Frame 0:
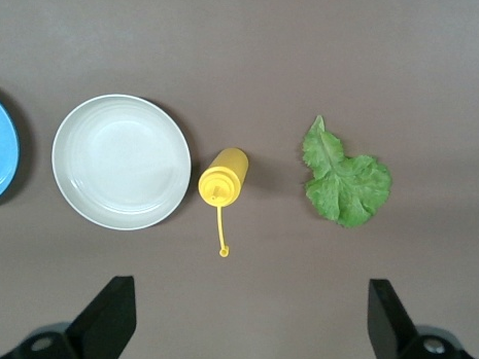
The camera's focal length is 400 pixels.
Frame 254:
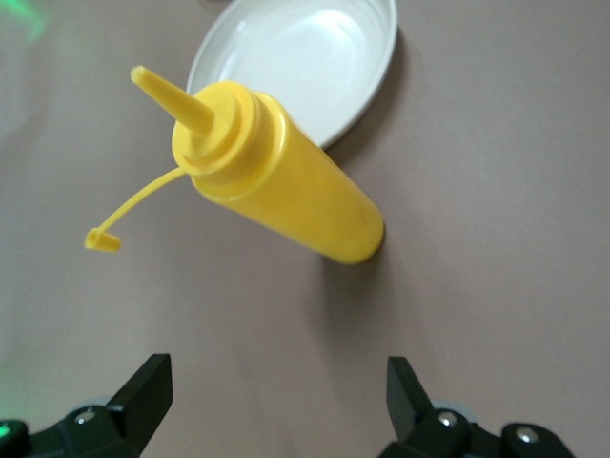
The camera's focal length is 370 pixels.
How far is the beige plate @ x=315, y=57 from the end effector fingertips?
25.1 centimeters
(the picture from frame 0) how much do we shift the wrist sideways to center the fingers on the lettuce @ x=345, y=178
10.7 centimeters right
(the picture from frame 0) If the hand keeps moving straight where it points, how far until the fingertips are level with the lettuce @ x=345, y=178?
41.3 centimeters
